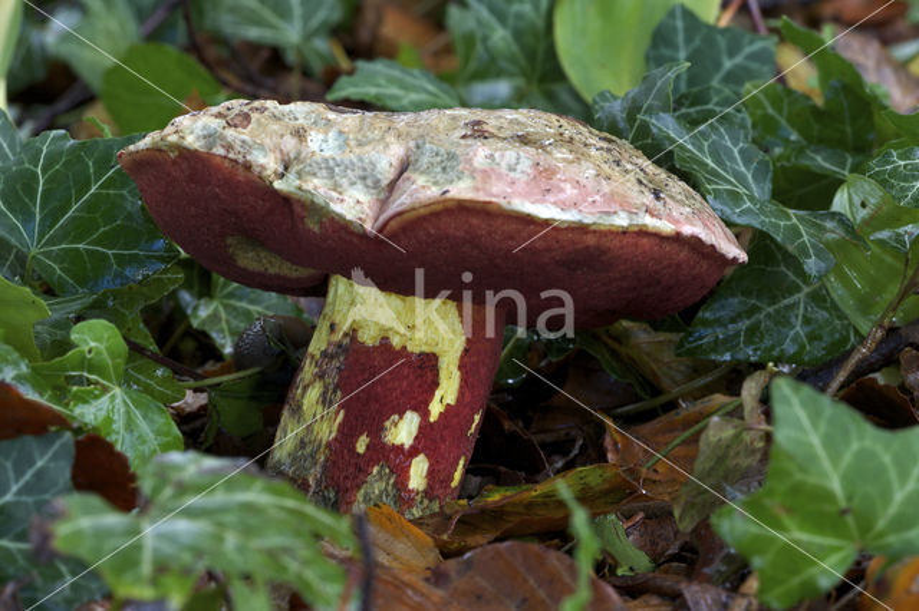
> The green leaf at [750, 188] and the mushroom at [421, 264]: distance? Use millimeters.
101
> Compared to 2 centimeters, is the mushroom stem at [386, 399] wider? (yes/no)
Yes
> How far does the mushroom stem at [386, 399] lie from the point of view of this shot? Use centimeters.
31.2
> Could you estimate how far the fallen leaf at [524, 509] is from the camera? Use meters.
0.305
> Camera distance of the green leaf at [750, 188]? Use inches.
13.6
